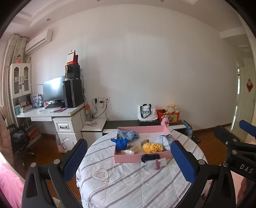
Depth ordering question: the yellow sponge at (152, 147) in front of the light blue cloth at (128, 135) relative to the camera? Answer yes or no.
Yes
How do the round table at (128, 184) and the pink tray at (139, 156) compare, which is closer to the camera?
The round table
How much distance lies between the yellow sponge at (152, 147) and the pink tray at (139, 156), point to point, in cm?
7.4cm
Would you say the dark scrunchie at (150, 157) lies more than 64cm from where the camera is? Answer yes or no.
No
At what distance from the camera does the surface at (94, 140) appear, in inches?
52.1in
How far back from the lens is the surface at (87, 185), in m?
0.257m
